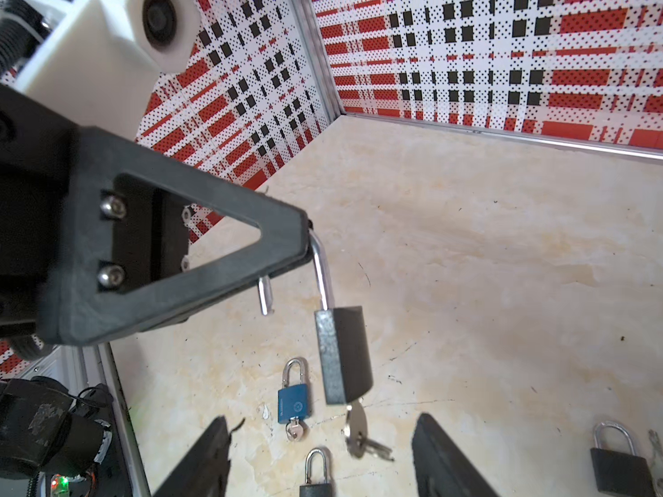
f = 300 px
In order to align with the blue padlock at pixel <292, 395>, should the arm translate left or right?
Left.
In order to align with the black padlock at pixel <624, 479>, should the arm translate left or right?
Right.
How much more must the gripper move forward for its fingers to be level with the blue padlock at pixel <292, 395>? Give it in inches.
7.5 in.
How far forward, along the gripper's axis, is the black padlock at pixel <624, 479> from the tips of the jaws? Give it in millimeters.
69 mm.
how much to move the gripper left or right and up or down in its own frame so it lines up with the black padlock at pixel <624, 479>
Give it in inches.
Right 9.1 in and down 5.9 in.
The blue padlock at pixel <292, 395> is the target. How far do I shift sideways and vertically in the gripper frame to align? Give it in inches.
Left 1.0 in and down 8.0 in.
